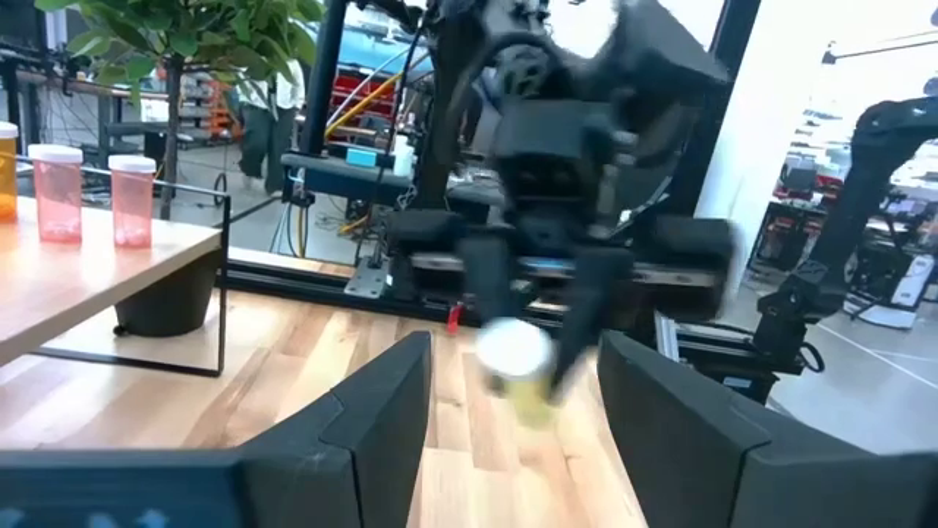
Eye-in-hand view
(1) How far should the hand move laterally to line up with the yellow bottle at [8, 181], in mm? Return JSON. Positive means right.
Solution: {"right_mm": -349}
(2) How far are the fingers' ends from the wide white cap at [513, 343], in mm? Return JSON.
Solution: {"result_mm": 97}
(3) What advance is still needed to bring the fingertips level with the yellow bottle at [8, 181], in mm? Return JSON.
Solution: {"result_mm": 245}
